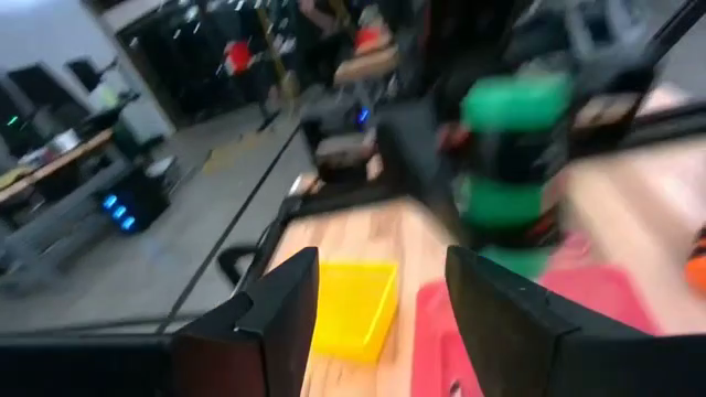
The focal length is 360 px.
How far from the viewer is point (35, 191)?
3.017 meters

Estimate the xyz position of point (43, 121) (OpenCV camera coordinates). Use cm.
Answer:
(-282.0, -72.5, 319.3)

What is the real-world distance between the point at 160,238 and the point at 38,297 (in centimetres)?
109.3

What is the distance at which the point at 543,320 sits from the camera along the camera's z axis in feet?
0.205

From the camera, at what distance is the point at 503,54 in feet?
0.619

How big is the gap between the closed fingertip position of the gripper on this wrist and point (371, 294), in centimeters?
37.6

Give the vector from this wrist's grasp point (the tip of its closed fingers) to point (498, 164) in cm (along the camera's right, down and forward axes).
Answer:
(4.2, -3.3, 2.0)

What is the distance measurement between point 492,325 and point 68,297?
3.637m

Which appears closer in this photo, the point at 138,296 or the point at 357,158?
the point at 357,158

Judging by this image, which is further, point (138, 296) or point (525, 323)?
point (138, 296)

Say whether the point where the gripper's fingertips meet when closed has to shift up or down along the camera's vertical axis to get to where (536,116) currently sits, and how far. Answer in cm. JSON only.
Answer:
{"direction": "up", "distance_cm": 4.8}

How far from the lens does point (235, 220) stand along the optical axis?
9.509 feet

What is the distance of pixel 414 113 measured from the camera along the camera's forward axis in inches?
6.88

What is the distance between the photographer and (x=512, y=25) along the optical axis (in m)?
0.178

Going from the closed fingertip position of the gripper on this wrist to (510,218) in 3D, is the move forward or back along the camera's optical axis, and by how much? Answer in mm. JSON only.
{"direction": "forward", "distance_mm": 26}

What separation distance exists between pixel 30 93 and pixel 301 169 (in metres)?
2.631

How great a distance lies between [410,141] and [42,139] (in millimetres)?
4268

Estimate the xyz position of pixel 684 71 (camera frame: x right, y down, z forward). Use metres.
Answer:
(2.128, -0.846, 2.284)

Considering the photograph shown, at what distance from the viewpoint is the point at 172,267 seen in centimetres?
261.7

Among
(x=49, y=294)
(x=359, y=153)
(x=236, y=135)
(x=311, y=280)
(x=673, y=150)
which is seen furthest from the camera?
(x=236, y=135)

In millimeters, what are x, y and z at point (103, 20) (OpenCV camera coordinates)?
(-3460, -2493, 4843)

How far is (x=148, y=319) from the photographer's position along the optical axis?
217.7cm

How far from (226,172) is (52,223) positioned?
1.562 meters

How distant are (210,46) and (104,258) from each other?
328.4 cm

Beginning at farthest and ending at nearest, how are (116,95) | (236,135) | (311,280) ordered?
(236,135) → (116,95) → (311,280)

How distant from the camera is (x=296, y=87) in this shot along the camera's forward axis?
16.003 ft

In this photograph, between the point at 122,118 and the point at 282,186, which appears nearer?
the point at 282,186
